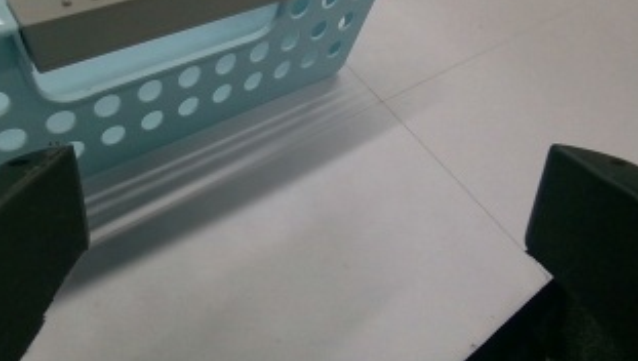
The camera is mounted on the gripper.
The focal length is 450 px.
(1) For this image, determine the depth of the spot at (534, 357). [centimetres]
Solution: It's 17.2 cm away.
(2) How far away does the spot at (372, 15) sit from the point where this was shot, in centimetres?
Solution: Depth: 26.0 cm.
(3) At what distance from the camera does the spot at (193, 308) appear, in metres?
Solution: About 0.148 m.
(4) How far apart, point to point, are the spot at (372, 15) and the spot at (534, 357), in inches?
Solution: I'd say 7.5 in.
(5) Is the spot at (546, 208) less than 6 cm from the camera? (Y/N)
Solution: N
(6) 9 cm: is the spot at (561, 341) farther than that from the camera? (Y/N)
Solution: Y
